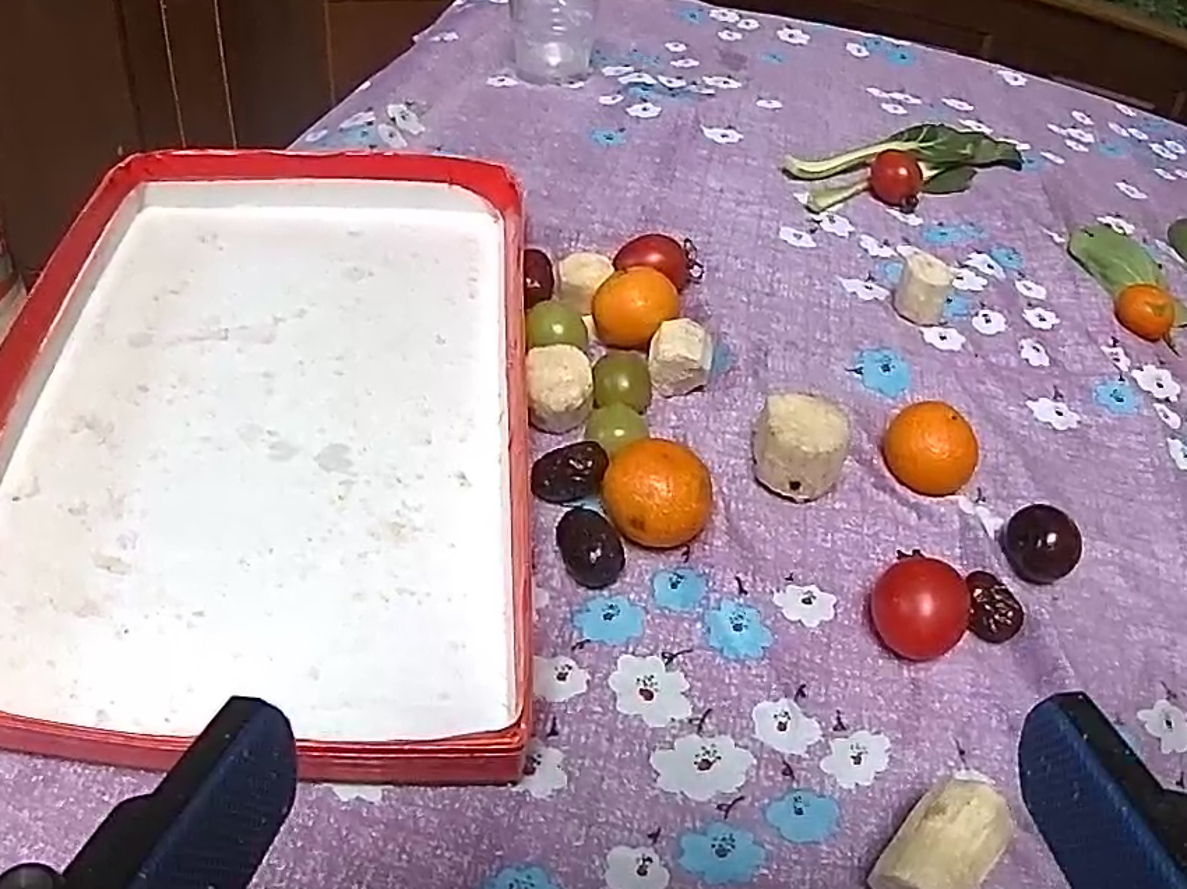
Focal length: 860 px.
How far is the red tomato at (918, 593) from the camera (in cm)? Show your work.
Actual size ≈ 3.2 cm
Endpoints: (918, 556), (918, 659)
Size in the image = 659 - 556 = 103 px
Depth = focal length * actual size / size in the image = 860 * 3.2 / 103 = 26.7 cm
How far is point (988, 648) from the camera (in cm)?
27.1
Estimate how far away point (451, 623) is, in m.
0.255
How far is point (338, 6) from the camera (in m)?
1.264
